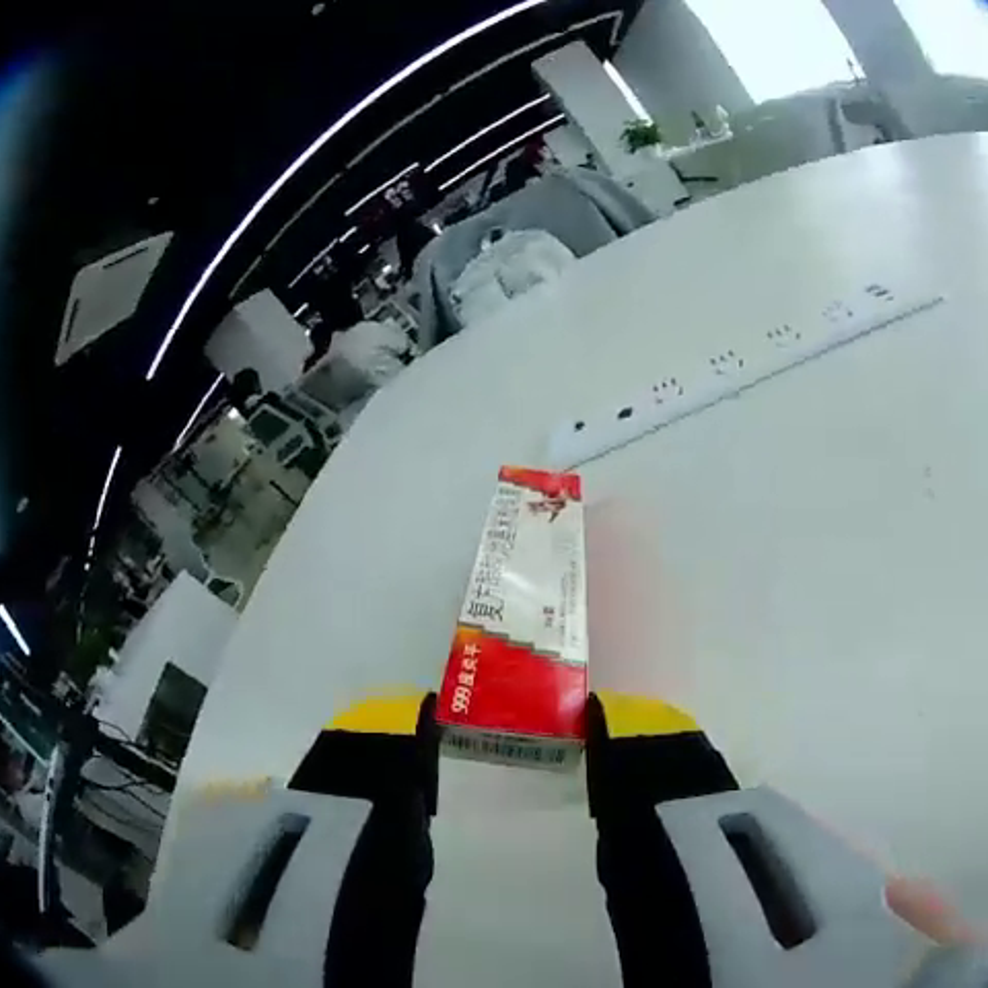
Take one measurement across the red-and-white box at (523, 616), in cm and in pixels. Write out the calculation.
True span ≈ 3.8 cm
Edges: (461, 613), (584, 620)
Apparent span = √((584 − 461)² + (620 − 613)²) = 123 px
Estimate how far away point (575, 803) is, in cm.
11.9
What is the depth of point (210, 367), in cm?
385.2
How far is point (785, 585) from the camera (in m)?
0.129
